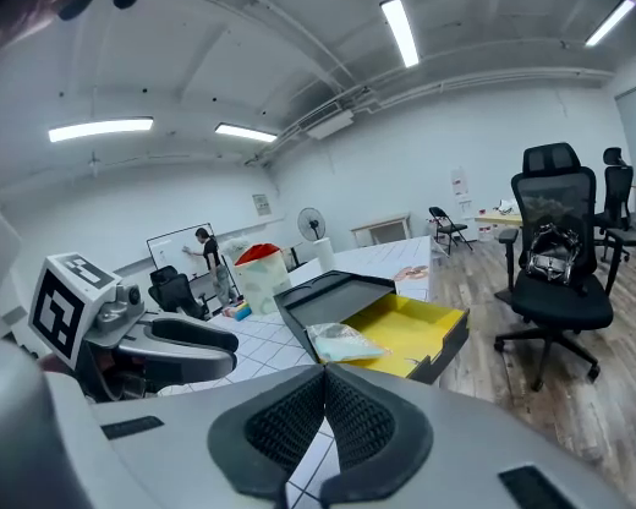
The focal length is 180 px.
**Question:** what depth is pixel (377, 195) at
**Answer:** Roughly 364.3 centimeters.

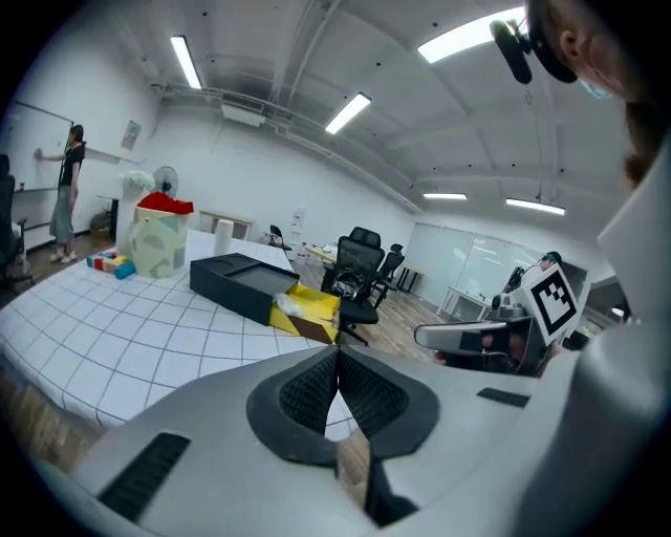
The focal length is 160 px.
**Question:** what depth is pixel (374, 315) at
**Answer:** Roughly 133.2 centimeters.

